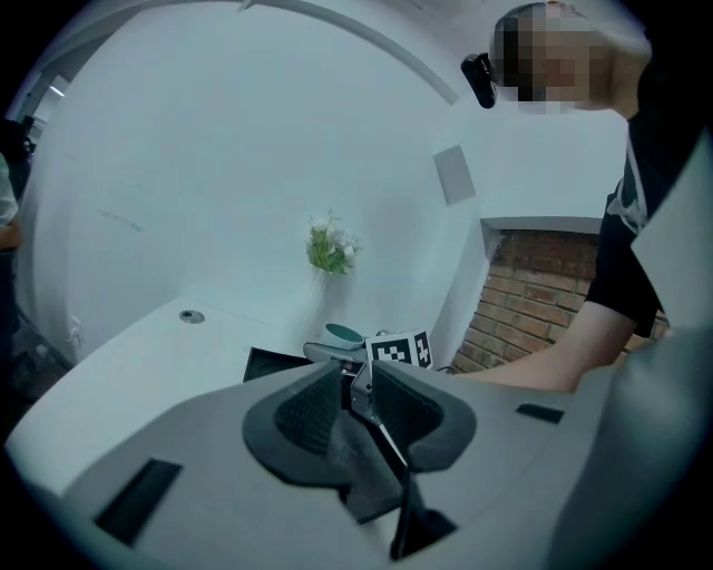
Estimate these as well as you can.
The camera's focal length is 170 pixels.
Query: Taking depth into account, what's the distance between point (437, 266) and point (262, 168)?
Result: About 70.0cm.
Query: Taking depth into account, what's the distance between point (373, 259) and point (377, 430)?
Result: About 49.4cm.
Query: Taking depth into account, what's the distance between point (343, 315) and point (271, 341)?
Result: About 26.0cm.
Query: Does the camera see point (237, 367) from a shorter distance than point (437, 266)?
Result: Yes.
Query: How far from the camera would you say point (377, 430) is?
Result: About 22.8cm.
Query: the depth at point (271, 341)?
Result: About 41.2cm.
